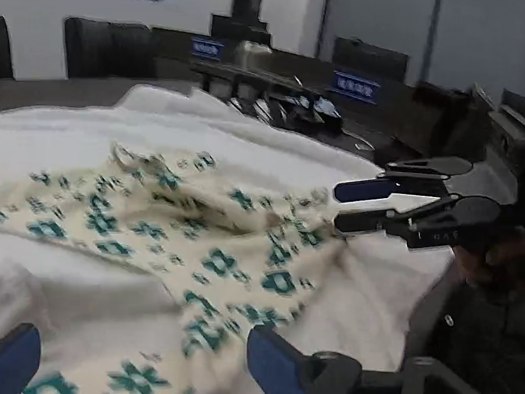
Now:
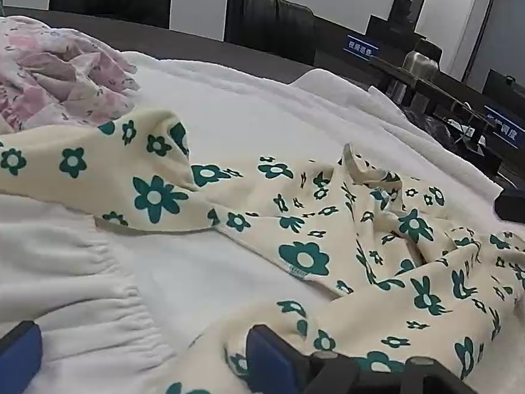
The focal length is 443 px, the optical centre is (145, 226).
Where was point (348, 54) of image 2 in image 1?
[194, 56]
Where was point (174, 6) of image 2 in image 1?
[20, 49]
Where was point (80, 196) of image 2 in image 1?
out of view
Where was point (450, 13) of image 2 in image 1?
out of view
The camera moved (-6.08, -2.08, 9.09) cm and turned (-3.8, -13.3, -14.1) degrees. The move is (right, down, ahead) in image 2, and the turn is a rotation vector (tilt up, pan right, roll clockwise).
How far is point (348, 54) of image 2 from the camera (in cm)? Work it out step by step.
In image 1: (194, 56)
Lens distortion: too large to triangulate
Estimated depth: about 252.7 cm
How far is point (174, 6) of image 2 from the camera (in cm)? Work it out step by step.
In image 1: (20, 49)
Lens distortion: too large to triangulate
Estimated depth: about 251.6 cm
